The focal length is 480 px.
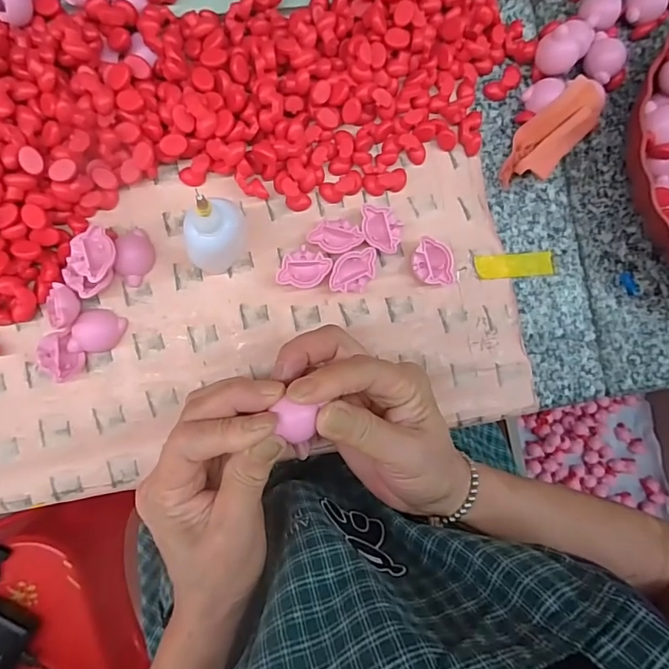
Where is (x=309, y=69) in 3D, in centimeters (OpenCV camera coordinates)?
(-1.7, -18.2, 32.0)

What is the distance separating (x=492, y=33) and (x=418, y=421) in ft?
0.967

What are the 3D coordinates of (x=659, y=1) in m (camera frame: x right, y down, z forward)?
(0.253, -0.261, 0.373)

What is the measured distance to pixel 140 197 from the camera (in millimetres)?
325

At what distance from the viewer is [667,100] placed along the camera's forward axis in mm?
355

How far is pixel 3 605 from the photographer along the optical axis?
21.09 inches

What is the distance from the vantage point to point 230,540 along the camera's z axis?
247 mm

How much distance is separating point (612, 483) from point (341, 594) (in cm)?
114.6

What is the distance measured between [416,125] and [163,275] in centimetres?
20.8

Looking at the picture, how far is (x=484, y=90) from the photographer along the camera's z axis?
14.41 inches

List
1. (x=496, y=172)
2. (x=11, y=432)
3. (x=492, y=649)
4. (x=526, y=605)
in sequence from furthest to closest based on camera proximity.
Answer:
(x=496, y=172) → (x=11, y=432) → (x=526, y=605) → (x=492, y=649)

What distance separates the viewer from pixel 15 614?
539mm

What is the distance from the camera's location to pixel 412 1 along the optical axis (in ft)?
1.048

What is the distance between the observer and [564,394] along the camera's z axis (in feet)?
1.201

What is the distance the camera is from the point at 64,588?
21.77 inches

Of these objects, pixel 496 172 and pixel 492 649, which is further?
pixel 496 172

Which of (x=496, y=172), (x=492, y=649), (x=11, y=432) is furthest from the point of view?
(x=496, y=172)

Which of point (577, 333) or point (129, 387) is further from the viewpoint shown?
point (577, 333)

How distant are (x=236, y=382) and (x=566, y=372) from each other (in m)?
0.252

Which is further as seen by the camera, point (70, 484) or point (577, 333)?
point (577, 333)

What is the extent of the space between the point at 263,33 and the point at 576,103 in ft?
0.748

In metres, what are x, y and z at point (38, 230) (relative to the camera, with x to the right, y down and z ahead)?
(-0.185, -0.066, 0.291)

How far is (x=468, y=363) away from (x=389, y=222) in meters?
0.117
